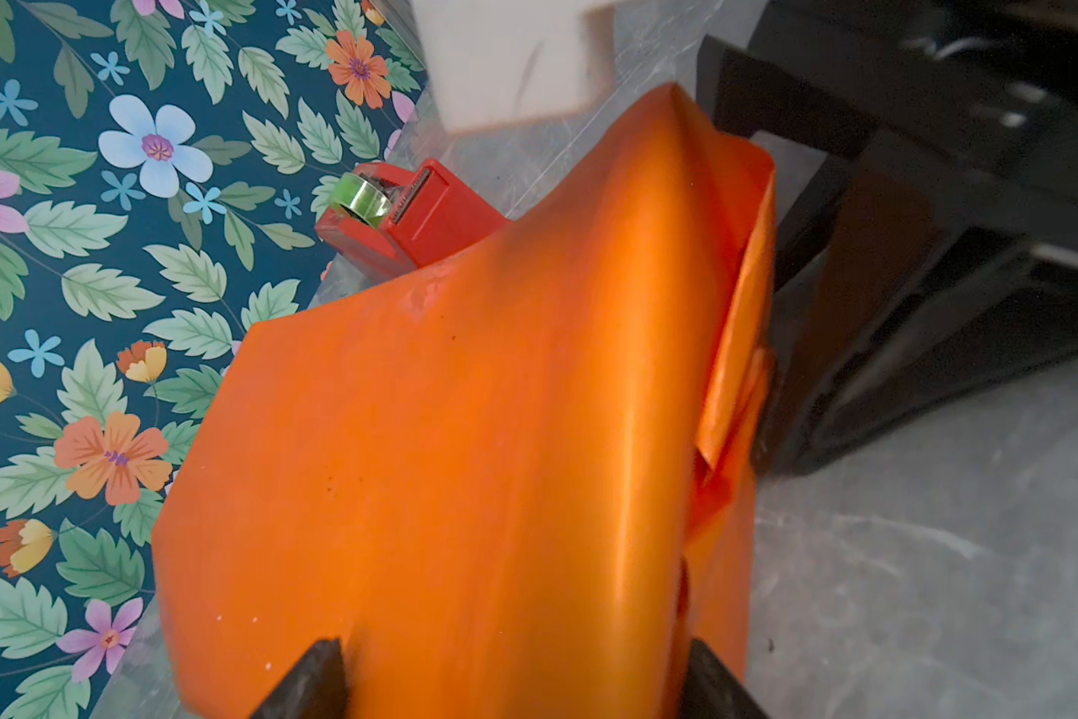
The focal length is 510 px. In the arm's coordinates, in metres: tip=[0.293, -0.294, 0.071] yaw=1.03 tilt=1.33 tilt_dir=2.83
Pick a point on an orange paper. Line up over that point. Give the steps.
Orange paper: pixel (483, 470)
Going straight down, the gripper lands at: (508, 676)
Offset right in the image: about 0.012 m (as if seen from straight overhead; perspective puts the point's pixel left of the landing spot)
Offset up in the image: about 0.027 m
Image right, in the arm's axes = (cos(yaw), sin(yaw)) = (cos(1.03), sin(1.03)) = (0.515, 0.857)
Image up, in the arm's axes = (-sin(yaw), cos(yaw)) = (-0.857, 0.515)
Move = offset right * image right + offset up * image up = 0.012 * (0.515, 0.857) + 0.027 * (-0.857, 0.515) = (-0.017, 0.024) m
New position = tip + move = (0.293, -0.294) + (-0.017, 0.024) = (0.276, -0.270) m
Distance to move = sqrt((-0.017)^2 + 0.024^2) = 0.029 m
Lined up before the move (within 0.02 m)? 0.029 >= 0.02, so no
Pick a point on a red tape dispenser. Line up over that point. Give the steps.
Red tape dispenser: pixel (413, 221)
Going straight down, the gripper lands at: (508, 676)
Offset right in the image: about -0.059 m
Offset up in the image: about 0.212 m
Image right, in the arm's axes = (cos(yaw), sin(yaw)) = (cos(1.03), sin(1.03)) = (0.515, 0.857)
Image up, in the arm's axes = (-sin(yaw), cos(yaw)) = (-0.857, 0.515)
Move = offset right * image right + offset up * image up = -0.059 * (0.515, 0.857) + 0.212 * (-0.857, 0.515) = (-0.212, 0.059) m
New position = tip + move = (0.293, -0.294) + (-0.212, 0.059) = (0.081, -0.235) m
Distance to move = sqrt((-0.212)^2 + 0.059^2) = 0.220 m
Lined up before the move (within 0.02 m)? 0.220 >= 0.02, so no
